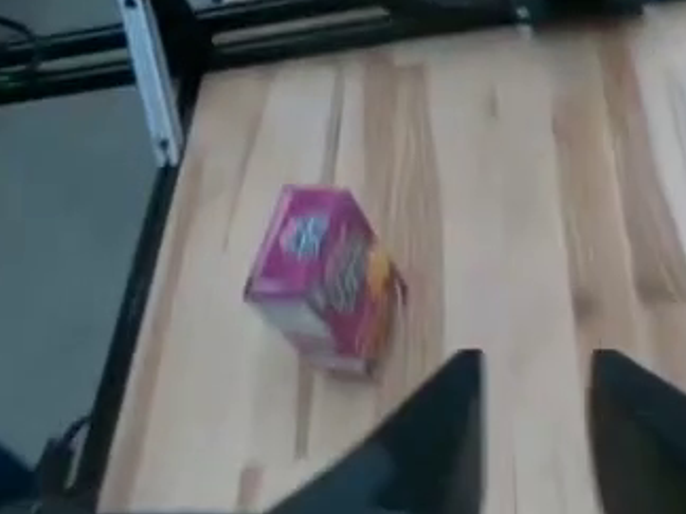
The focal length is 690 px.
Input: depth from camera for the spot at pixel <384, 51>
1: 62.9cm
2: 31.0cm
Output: 1
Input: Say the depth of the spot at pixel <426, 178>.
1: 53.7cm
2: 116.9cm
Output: 1
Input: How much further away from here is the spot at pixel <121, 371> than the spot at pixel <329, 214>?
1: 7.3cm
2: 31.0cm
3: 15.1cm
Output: 3
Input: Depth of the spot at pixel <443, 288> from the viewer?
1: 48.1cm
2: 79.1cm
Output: 1
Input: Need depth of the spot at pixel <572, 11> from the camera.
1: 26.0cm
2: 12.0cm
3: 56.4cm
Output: 3
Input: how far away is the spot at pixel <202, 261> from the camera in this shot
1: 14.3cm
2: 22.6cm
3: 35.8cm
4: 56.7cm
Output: 4
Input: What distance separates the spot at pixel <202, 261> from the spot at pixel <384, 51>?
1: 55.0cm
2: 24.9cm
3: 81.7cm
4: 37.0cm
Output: 2
